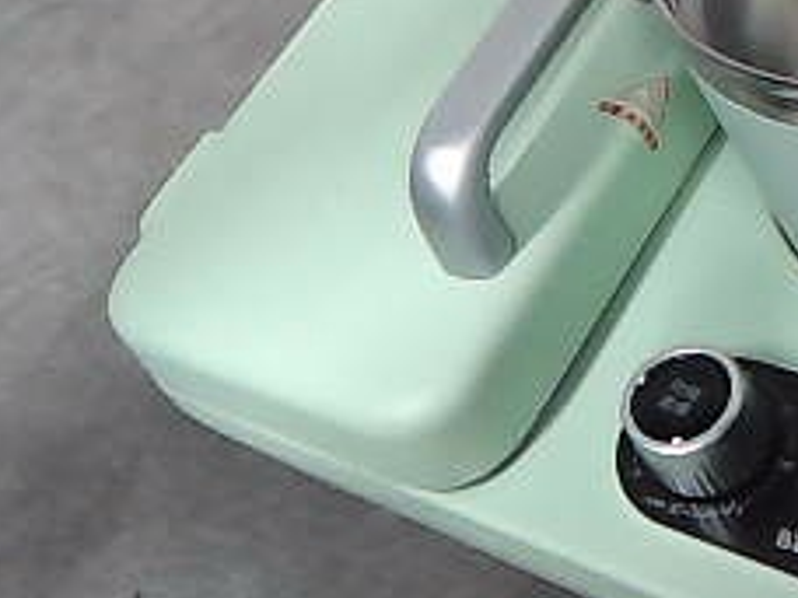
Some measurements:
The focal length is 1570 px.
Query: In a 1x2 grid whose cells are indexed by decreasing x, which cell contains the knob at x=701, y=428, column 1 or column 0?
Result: column 0
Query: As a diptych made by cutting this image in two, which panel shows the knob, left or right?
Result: right
